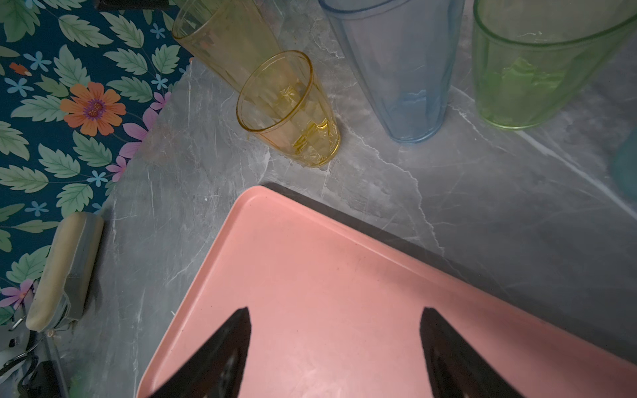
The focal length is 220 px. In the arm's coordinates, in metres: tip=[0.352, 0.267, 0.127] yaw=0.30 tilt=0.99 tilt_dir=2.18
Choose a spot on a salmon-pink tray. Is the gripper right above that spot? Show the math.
Salmon-pink tray: at (334, 295)
Spot straight below the gripper: (385, 313)
Gap right in the image ≈ -0.045 m
Gap up in the image ≈ 0.014 m
Image right, in the arm's axes = (cos(yaw), sin(yaw)) = (cos(0.30), sin(0.30)) = (0.955, 0.296)
Image up, in the arm's axes = (-sin(yaw), cos(yaw)) = (-0.296, 0.955)
Move = gap right × image right + gap up × image up = -0.045 × (0.955, 0.296) + 0.014 × (-0.296, 0.955) = (-0.047, 0.000) m
Target = tip + move = (0.352, 0.267) + (-0.047, 0.000) = (0.305, 0.267) m
Distance to move = √((-0.047)² + 0.000²) = 0.047 m
Lined up (within 0.02 m)? 0.047 ≥ 0.02, so no
